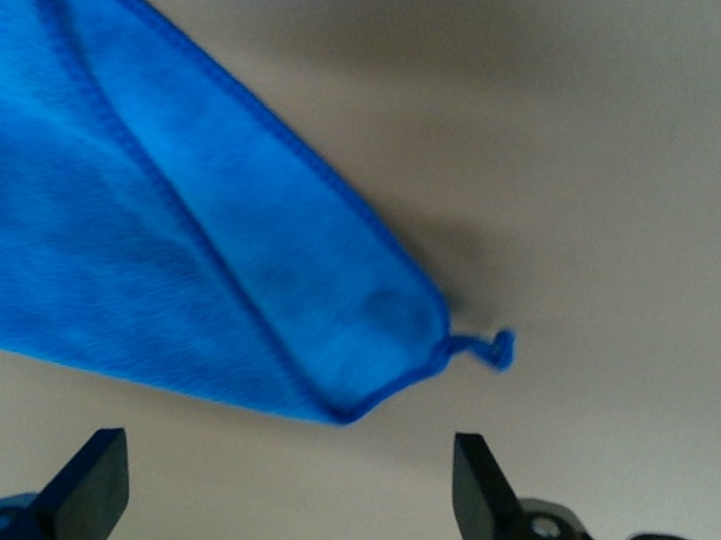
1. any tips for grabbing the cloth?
Pinch a folded edge or corner firmly, since it's soft and will droop when lifted.
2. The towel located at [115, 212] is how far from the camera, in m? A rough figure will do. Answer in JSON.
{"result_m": 0.20}
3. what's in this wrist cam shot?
A folded blue cloth with a small loose end at its corner lies over a plain beige surface, with two dark gripper fingers at the bottom of the frame.
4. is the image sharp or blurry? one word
Blurry
